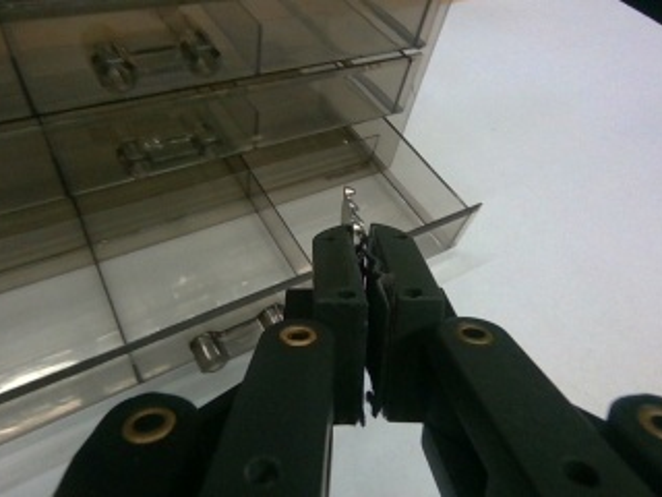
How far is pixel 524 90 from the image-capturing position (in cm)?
32.6

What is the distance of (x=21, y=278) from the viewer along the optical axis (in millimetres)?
170

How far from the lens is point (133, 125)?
0.15 meters

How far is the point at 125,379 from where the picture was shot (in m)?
0.15

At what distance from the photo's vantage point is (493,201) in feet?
0.81

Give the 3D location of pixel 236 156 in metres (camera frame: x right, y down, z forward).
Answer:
(-0.040, -0.039, 0.187)

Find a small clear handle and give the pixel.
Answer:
[234, 336]

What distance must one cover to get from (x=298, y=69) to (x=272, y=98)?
0.047 feet

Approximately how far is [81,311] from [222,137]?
8.6 cm

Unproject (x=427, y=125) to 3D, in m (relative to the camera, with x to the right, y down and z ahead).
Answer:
(0.059, -0.076, 0.280)

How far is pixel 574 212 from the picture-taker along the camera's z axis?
0.26 metres

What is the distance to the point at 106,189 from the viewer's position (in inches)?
6.50

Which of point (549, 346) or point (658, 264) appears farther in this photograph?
point (658, 264)

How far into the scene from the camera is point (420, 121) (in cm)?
28.2

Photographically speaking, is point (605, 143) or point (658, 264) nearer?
point (658, 264)

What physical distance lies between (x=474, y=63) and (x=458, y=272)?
0.654 ft

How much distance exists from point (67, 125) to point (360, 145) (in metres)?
0.13

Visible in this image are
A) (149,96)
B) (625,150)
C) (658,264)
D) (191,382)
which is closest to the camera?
(149,96)
